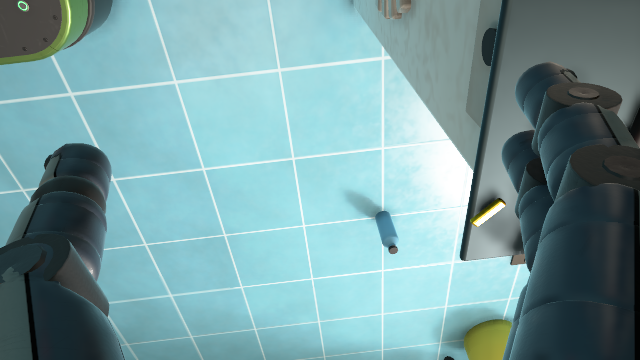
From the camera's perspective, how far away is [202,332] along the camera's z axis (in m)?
1.769

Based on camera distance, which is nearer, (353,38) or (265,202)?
(353,38)

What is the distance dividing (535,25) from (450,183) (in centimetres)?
121.8

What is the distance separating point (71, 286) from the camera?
3.06 inches

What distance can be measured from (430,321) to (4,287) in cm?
198.7

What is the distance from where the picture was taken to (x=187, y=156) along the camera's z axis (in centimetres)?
123.5

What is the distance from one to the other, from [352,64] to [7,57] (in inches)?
31.70

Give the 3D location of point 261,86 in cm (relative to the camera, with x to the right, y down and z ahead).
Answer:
(-17.2, -27.4, 112.0)

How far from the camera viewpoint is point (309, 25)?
3.386 ft

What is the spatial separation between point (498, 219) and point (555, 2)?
15.4cm

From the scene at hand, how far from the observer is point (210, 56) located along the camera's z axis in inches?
41.74

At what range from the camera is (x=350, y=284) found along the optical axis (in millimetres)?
1650

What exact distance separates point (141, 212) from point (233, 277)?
456 mm

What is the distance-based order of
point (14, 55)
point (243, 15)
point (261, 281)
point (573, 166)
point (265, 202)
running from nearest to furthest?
point (573, 166)
point (14, 55)
point (243, 15)
point (265, 202)
point (261, 281)

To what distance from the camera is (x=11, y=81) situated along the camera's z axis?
1.061 metres

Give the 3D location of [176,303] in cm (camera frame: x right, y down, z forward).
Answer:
(-61.7, 53.1, 164.1)

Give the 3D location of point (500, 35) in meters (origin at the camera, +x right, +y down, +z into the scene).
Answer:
(0.101, -0.081, 0.215)

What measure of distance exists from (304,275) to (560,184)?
1576mm

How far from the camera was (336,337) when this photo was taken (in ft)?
6.126

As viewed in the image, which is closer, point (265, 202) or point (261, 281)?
point (265, 202)

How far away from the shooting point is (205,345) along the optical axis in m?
1.829

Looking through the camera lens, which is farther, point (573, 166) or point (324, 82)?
point (324, 82)

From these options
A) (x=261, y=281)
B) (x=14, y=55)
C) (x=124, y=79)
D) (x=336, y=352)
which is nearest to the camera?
(x=14, y=55)
